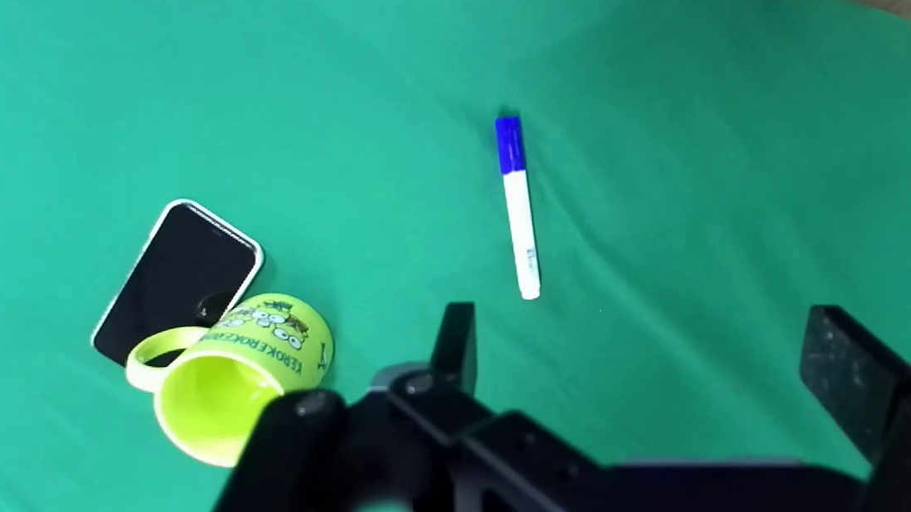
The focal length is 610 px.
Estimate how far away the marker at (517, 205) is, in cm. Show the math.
Physical size: about 13.4 cm
Endpoints: (506, 117), (529, 300)
Size in the image = sqrt((529 - 506)^2 + (300 - 117)^2) = 184 px
Distance from the camera = focal length * physical size / size in the image = 610 * 13.4 / 184 = 44.4 cm
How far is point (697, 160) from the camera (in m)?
0.432
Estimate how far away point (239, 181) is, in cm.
43.7
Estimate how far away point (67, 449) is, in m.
0.507
